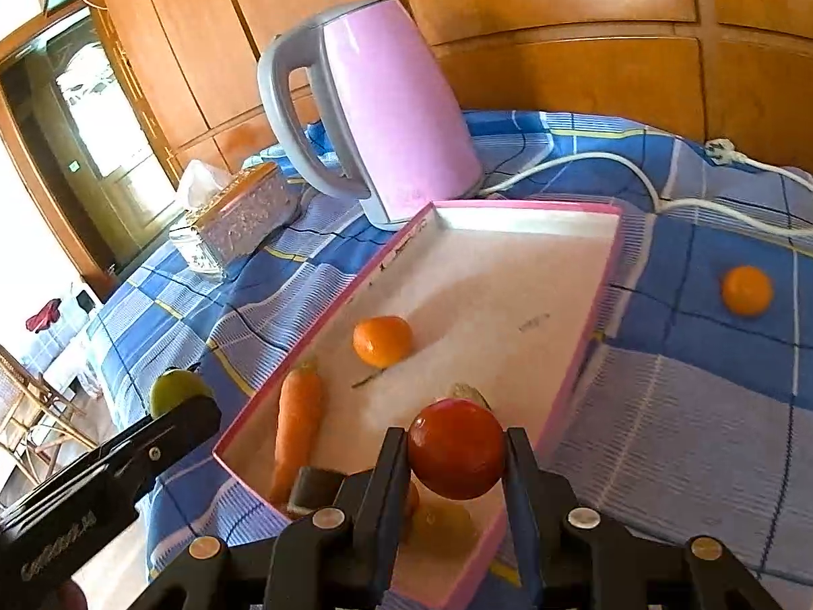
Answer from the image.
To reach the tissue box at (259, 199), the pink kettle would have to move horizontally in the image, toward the left.
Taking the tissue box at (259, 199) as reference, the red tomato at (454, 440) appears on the right side in the photo.
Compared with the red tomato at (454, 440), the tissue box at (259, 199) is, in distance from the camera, farther.
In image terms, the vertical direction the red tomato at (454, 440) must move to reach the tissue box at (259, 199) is up.
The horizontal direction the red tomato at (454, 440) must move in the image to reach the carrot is left.
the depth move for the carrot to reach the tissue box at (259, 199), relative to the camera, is farther
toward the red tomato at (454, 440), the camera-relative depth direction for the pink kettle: closer
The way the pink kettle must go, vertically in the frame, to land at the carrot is down.
